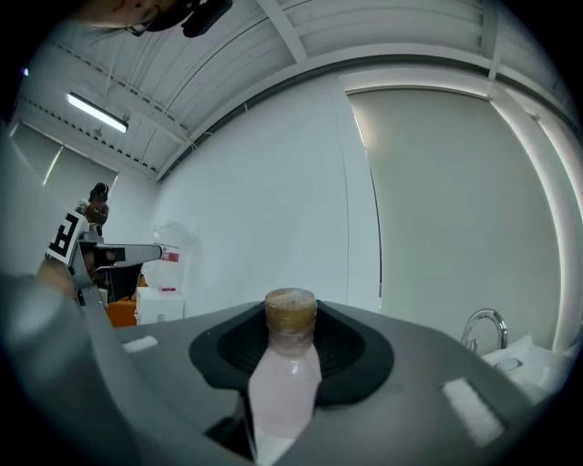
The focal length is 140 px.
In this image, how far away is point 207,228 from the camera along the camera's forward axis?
2.641ft

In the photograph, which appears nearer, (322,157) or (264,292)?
(264,292)

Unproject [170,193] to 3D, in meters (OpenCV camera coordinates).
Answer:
(-1.753, -0.557, 1.564)

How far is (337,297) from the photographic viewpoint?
0.398 meters

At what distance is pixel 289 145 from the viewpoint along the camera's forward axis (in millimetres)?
685

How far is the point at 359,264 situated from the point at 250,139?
1.082 meters

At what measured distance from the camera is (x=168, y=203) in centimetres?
149.4

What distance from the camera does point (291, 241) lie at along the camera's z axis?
1.707ft

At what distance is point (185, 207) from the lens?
109.6cm

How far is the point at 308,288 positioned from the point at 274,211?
1.126 feet

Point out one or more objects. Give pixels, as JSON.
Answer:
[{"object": "bottle", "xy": [285, 378]}]

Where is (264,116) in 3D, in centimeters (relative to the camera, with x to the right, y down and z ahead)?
(-23.1, -95.8, 93.7)

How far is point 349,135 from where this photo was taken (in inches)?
21.06

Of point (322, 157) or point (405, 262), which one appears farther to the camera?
point (322, 157)

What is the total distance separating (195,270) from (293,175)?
2.698ft

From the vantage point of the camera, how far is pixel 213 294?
0.633 metres

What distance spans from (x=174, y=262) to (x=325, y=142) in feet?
3.771
